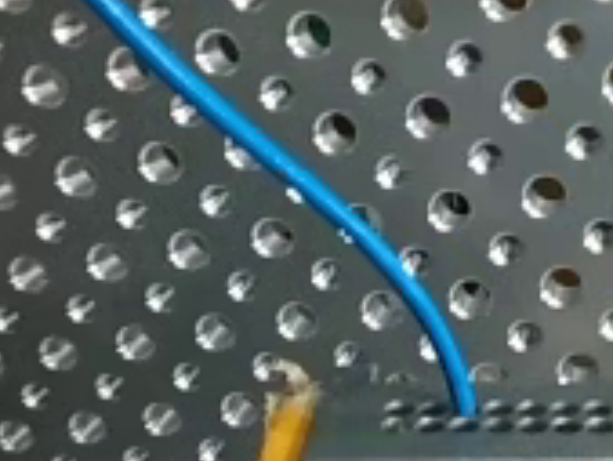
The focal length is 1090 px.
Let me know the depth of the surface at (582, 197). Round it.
22cm
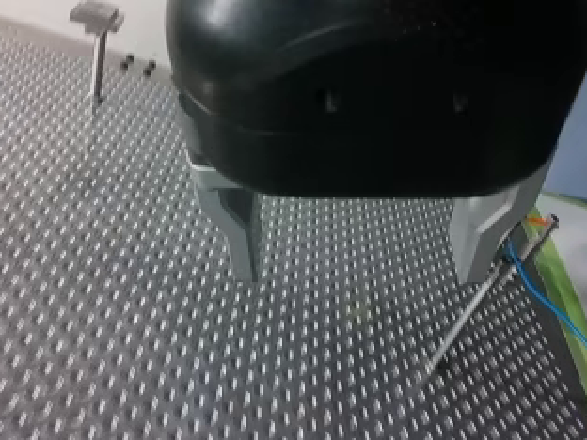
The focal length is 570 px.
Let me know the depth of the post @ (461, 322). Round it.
45cm
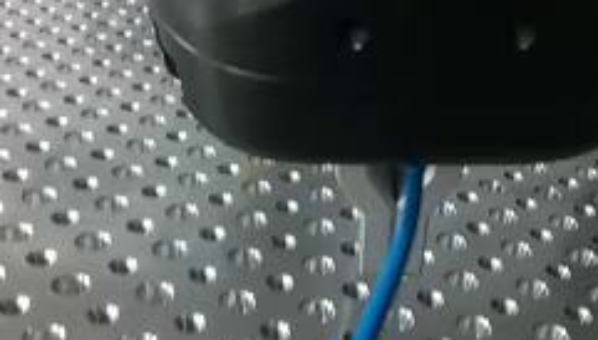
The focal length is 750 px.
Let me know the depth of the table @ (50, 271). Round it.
19cm
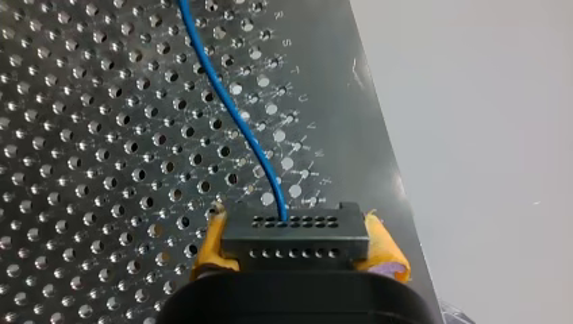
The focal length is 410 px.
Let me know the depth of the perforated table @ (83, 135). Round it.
28cm
